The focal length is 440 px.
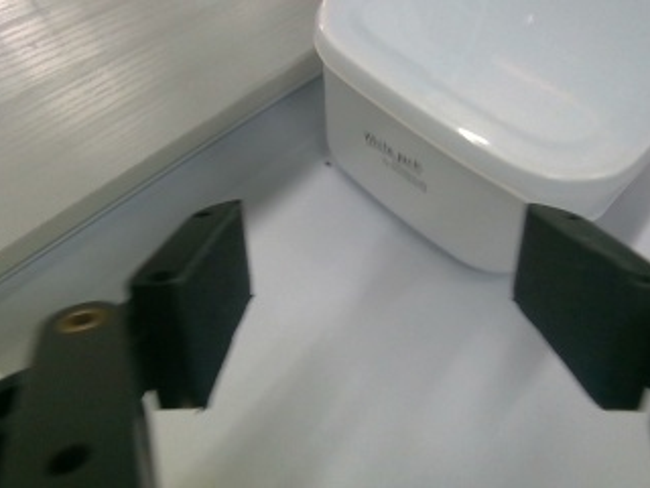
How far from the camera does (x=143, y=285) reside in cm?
7.1

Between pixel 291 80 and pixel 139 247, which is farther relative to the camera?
pixel 291 80

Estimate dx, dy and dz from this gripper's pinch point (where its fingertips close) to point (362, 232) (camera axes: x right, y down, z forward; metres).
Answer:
(-0.002, -0.006, 0.066)

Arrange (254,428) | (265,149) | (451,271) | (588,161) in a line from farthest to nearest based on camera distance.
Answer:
(265,149) → (451,271) → (254,428) → (588,161)

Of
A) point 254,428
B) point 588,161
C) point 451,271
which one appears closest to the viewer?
point 588,161

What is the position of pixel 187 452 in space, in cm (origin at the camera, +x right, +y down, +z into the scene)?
(-4.1, 6.3, 13.5)

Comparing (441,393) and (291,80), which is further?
(291,80)

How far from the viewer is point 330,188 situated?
188mm

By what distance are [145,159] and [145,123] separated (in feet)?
0.066

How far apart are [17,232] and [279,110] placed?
0.383ft

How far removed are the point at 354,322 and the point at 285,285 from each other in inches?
1.14

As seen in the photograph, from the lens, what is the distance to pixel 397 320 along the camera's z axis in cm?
15.7

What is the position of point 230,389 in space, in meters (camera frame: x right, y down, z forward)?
(-0.030, 0.047, 0.145)

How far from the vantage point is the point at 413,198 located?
162 mm

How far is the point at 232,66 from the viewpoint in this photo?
206 millimetres

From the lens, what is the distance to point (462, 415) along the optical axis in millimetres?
139

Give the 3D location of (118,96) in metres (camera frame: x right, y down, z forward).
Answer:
(-0.089, -0.063, 0.195)

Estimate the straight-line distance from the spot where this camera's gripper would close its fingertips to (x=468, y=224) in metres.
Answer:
0.050

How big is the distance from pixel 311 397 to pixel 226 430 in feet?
0.091

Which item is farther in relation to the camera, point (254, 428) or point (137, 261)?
point (137, 261)

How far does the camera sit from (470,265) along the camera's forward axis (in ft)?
0.543

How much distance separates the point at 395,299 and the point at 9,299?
0.451 ft

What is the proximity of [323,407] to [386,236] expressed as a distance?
0.227 ft

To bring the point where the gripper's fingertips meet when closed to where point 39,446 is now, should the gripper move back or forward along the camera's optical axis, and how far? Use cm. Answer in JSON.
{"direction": "back", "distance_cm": 5.9}

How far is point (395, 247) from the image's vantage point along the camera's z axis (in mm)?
173

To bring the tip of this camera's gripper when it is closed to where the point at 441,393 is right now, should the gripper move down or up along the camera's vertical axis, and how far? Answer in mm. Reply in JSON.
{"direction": "down", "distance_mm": 47}

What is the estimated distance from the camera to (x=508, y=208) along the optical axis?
0.412 ft
